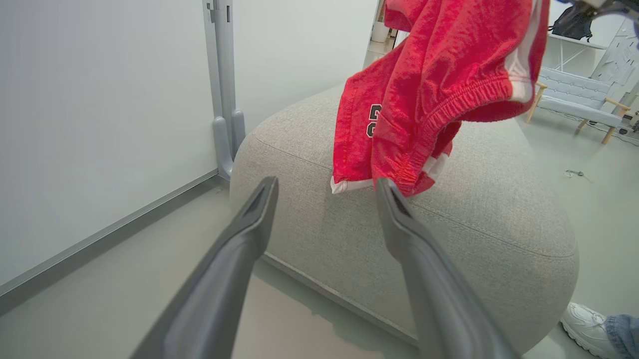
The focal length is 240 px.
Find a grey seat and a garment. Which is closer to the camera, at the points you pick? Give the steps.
Grey seat: at (491, 212), depth: about 30.8 cm
Garment: at (456, 76), depth: about 17.8 cm
Compare the depths: 17.8 < 30.8
Closer to the camera: garment
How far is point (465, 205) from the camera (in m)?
0.315
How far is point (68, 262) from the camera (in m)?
0.491
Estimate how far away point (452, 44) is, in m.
0.173
